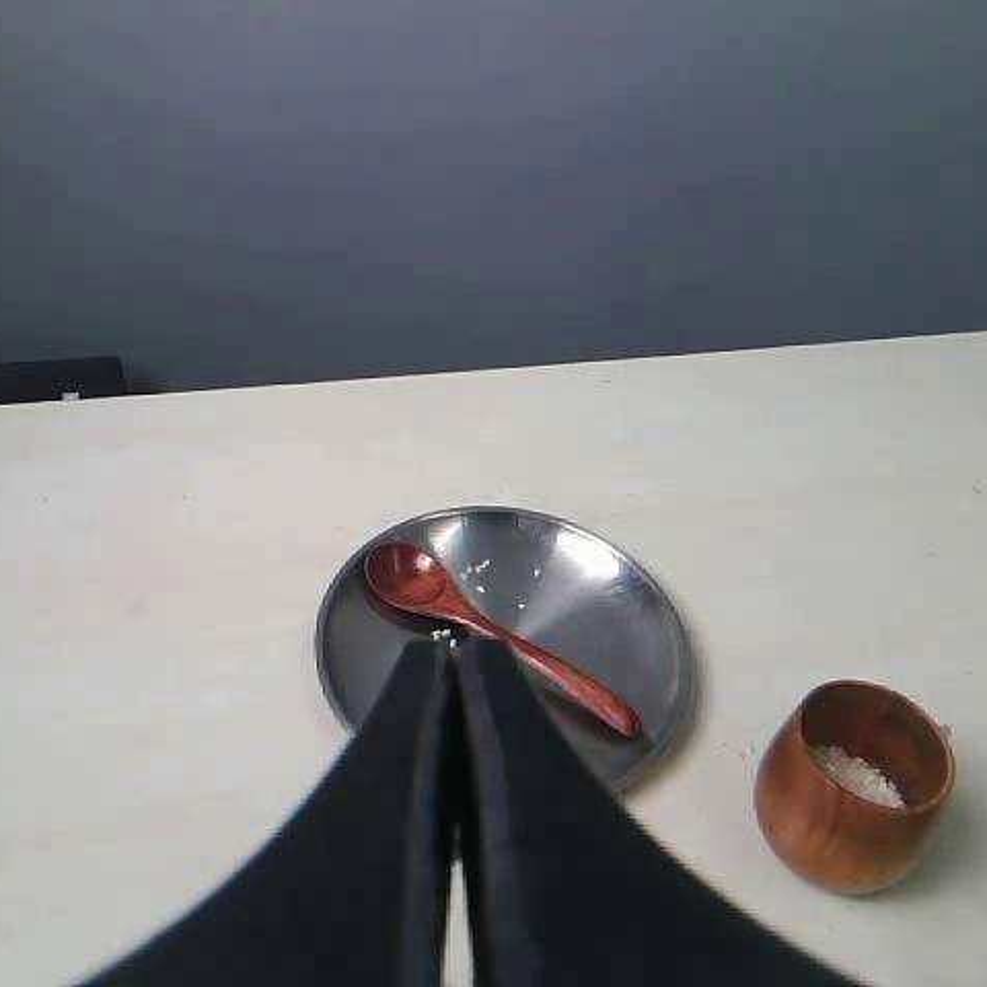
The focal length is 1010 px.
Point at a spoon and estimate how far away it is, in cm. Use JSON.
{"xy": [401, 574], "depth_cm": 58.3}
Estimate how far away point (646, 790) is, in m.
0.505
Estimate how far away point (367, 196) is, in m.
0.985
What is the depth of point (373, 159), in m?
0.960
